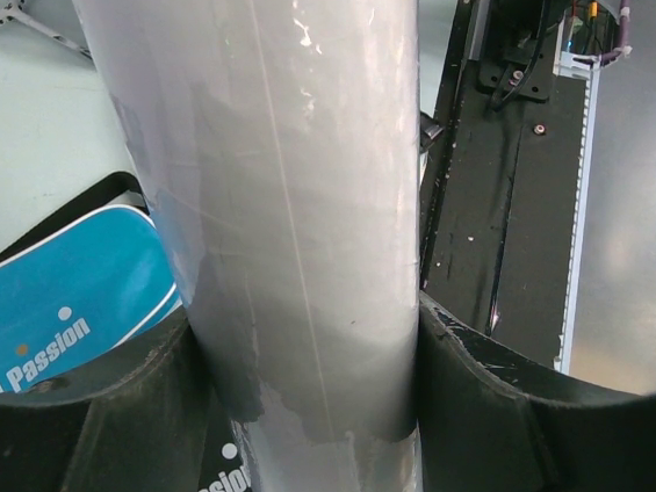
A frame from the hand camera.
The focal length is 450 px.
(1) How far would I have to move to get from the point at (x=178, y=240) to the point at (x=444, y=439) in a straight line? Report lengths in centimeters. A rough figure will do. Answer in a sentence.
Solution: From the point at (x=178, y=240) to the point at (x=444, y=439) it is 8 cm.
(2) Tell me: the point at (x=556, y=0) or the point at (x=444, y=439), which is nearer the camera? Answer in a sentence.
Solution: The point at (x=556, y=0) and the point at (x=444, y=439) differ in depth, and the closer of them is the point at (x=444, y=439).
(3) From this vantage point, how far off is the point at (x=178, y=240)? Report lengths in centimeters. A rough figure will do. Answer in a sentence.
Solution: Seen from the camera, the point at (x=178, y=240) lies at a depth of 9 cm.
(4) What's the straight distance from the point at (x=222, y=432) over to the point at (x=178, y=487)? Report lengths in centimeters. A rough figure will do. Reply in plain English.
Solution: Straight-line distance, the point at (x=222, y=432) to the point at (x=178, y=487): 25 cm.
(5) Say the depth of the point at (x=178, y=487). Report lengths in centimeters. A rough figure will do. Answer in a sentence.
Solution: In this image, the depth of the point at (x=178, y=487) is roughly 10 cm.
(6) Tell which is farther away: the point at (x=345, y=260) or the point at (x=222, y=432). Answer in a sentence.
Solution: Between the point at (x=345, y=260) and the point at (x=222, y=432), the object deeper in the scene is the point at (x=222, y=432).
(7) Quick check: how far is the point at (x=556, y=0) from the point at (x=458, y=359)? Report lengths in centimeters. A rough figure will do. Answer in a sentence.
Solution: A string stretched from the point at (x=556, y=0) to the point at (x=458, y=359) would measure 42 cm.
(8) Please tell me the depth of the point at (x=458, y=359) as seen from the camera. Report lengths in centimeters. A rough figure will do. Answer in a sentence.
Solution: The point at (x=458, y=359) has a depth from the camera of 9 cm.
